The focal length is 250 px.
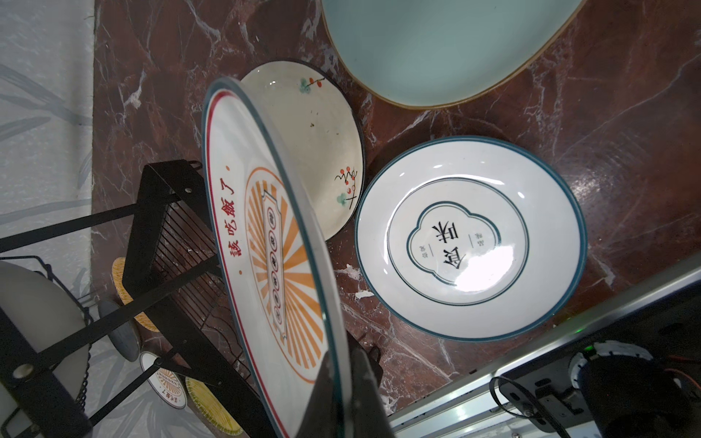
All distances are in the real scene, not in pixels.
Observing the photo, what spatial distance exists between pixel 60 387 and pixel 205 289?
1.061 ft

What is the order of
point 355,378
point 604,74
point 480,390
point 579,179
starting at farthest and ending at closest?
point 480,390, point 579,179, point 604,74, point 355,378

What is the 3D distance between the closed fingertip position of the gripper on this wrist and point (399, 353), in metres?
0.282

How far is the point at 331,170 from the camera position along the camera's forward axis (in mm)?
285

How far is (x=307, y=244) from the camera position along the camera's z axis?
0.066 m

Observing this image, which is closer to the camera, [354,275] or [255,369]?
[255,369]

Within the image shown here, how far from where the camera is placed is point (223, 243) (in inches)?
8.71

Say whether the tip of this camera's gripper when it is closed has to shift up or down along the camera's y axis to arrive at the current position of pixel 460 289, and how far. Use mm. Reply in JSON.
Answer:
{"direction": "down", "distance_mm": 21}

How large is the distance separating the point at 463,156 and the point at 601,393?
221 mm

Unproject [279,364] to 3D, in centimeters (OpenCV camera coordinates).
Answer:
(-4.3, 9.1, 16.7)

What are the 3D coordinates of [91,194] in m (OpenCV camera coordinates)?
(-0.594, -0.057, 0.580)

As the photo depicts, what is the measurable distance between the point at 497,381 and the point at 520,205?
0.202m

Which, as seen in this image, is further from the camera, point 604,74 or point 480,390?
point 480,390

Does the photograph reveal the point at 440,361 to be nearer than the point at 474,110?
No

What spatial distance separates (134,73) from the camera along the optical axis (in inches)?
14.77

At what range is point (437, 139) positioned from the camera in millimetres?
218

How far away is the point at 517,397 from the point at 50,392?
41.7 cm

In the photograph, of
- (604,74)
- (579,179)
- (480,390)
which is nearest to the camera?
(604,74)

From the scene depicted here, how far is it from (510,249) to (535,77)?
13.9 centimetres

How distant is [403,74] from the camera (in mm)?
222

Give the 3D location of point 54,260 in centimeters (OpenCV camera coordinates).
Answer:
(-72.8, 9.4, 62.2)

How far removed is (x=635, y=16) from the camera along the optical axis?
6.62 inches

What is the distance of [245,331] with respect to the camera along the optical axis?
0.706ft

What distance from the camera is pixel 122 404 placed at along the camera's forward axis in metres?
0.698

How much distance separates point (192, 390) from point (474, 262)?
720 mm

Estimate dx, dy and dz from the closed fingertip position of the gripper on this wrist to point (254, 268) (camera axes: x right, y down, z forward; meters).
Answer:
(-0.066, -0.017, 0.089)

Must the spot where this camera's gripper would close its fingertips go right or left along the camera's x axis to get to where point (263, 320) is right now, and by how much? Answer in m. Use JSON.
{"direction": "left", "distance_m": 0.059}
